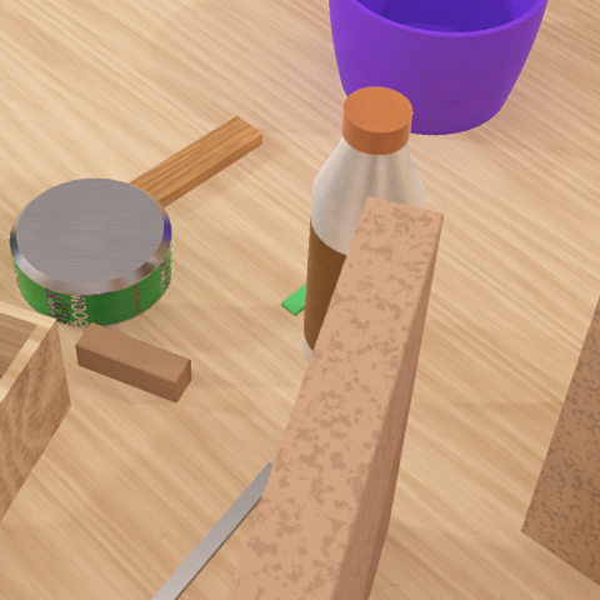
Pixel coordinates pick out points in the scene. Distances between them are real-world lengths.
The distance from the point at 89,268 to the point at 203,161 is 12 cm.
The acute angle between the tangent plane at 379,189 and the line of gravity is 22 deg.
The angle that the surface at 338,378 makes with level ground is 0 deg.
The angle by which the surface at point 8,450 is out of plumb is 0 deg.
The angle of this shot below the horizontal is 49 deg.
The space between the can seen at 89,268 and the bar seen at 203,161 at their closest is 1 cm.
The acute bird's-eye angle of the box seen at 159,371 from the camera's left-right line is 24 deg.
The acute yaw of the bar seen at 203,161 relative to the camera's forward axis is 42 deg.
